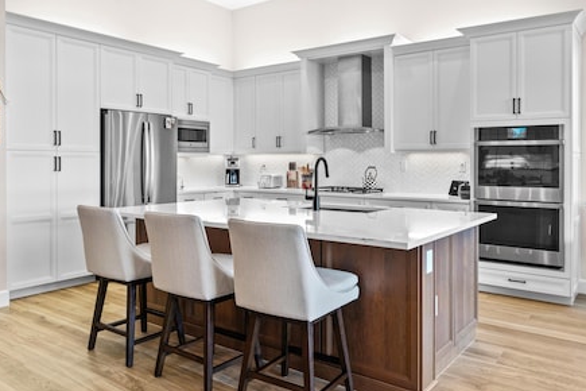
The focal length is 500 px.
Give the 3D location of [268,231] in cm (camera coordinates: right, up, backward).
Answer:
(-12, -17, -235)

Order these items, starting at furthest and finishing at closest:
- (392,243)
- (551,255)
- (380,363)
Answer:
(551,255)
(380,363)
(392,243)

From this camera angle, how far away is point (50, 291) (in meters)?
4.84

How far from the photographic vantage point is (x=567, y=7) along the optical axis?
4824 mm

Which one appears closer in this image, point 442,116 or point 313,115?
point 442,116

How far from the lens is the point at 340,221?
9.69 feet

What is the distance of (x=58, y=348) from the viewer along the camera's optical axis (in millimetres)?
3388

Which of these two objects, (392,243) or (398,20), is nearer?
(392,243)

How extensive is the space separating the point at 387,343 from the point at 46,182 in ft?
11.9

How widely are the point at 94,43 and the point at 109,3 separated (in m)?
0.98

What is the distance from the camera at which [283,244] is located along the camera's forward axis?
7.64 feet

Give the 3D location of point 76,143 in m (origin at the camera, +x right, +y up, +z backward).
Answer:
(-2.21, 0.53, -4.95)

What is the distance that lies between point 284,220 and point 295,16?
182 inches

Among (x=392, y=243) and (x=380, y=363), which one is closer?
(x=392, y=243)

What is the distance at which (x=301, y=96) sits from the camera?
6.35m

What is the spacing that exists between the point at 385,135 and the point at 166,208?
9.40ft

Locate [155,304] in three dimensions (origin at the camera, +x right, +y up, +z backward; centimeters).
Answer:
(-108, -84, -389)

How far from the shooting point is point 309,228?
2.67 metres

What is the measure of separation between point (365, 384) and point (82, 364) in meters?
1.75

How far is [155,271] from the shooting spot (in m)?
2.90

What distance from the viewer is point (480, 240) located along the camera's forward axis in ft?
16.1

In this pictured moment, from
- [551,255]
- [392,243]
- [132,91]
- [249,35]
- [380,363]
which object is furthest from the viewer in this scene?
[249,35]

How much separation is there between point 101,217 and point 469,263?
96.2 inches
